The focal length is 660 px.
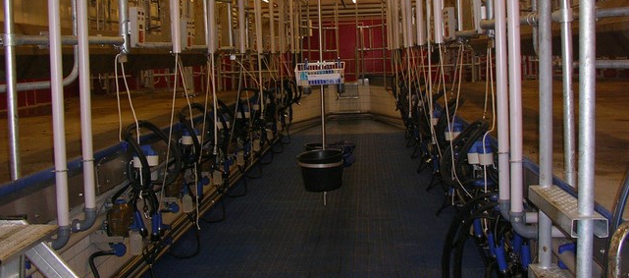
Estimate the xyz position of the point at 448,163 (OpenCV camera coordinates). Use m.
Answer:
(0.75, 0.14, 3.68)

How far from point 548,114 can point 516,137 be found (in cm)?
16

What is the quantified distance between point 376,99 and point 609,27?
9.94 metres

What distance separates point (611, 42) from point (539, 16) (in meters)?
1.37

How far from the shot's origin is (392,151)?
845 cm

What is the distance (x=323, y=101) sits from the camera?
5.20 meters

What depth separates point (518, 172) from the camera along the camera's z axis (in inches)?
82.8

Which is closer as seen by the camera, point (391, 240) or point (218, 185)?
point (391, 240)

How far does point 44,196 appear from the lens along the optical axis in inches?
98.7

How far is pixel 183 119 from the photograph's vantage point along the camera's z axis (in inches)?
169

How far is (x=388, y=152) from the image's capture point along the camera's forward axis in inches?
331

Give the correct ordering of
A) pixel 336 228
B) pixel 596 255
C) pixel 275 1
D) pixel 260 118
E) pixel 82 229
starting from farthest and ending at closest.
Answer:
pixel 275 1, pixel 260 118, pixel 336 228, pixel 82 229, pixel 596 255

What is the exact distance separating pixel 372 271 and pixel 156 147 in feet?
5.10

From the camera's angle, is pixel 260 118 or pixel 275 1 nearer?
pixel 260 118

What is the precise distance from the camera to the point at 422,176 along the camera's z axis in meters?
6.79

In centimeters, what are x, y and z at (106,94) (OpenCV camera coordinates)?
(-253, -54, 806)

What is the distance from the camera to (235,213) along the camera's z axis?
18.0ft

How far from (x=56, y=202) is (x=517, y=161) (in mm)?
1621

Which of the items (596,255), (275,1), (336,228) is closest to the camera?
(596,255)

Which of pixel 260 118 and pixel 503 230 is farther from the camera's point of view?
pixel 260 118

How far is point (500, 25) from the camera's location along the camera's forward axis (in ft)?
7.44

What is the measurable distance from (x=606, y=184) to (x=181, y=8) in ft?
12.1

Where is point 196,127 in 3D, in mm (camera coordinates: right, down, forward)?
(-946, -95, 5328)
